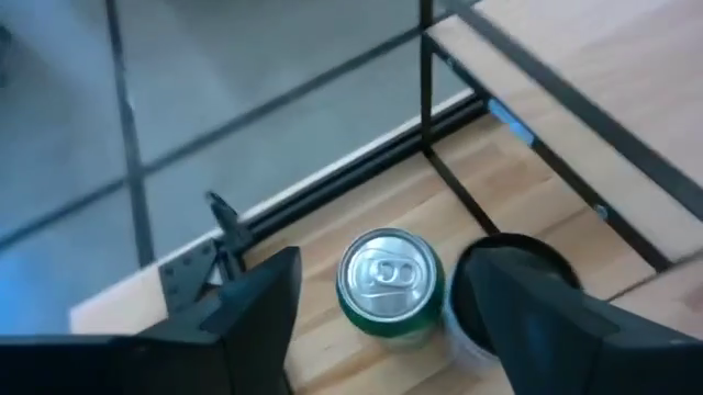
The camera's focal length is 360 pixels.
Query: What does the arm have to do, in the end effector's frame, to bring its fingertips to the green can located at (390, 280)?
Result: 1.0 cm to the right, then 5.5 cm down, then 7.7 cm forward
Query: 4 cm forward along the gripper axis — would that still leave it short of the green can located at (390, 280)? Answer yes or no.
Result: yes
